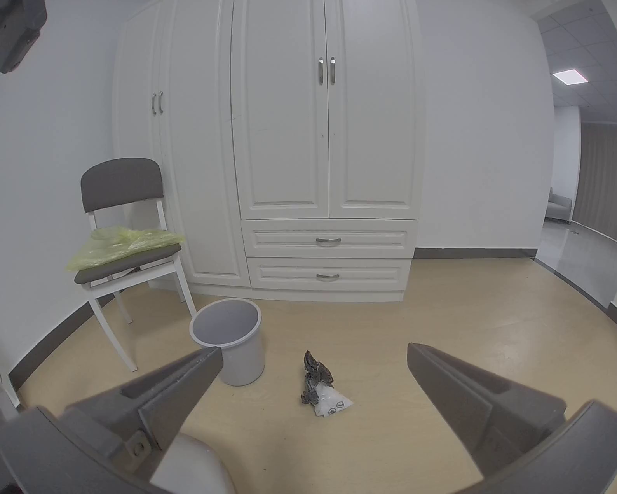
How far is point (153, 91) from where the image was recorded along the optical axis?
2.215 ft

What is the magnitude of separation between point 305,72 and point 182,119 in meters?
0.58

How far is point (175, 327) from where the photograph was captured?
832mm

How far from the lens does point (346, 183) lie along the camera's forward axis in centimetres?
79.2

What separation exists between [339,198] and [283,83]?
0.52 metres

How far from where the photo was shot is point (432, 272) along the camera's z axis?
1263 mm

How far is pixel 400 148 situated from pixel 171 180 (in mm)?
1051

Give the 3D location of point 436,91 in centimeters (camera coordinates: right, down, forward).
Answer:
(86.0, -105.0, 100.6)

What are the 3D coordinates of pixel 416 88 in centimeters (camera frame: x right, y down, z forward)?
(42.6, -62.6, 61.1)

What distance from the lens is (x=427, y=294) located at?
103.5cm

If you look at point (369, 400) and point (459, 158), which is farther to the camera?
point (459, 158)

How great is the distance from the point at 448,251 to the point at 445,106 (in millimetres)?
1087

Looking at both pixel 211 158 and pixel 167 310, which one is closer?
pixel 211 158

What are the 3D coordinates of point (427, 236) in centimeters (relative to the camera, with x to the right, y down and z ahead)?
(91.0, -8.0, 140.8)

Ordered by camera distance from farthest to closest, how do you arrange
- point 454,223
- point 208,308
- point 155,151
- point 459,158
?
point 454,223, point 459,158, point 155,151, point 208,308

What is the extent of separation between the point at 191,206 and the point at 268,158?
1.480 ft

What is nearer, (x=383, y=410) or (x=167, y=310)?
(x=383, y=410)

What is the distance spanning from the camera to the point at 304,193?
0.82 metres

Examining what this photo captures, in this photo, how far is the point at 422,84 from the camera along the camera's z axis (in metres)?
0.60

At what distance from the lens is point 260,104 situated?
0.70 metres

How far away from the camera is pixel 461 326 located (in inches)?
30.37

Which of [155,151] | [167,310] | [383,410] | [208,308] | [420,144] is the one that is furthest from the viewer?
[167,310]

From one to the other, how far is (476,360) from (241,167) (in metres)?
1.25
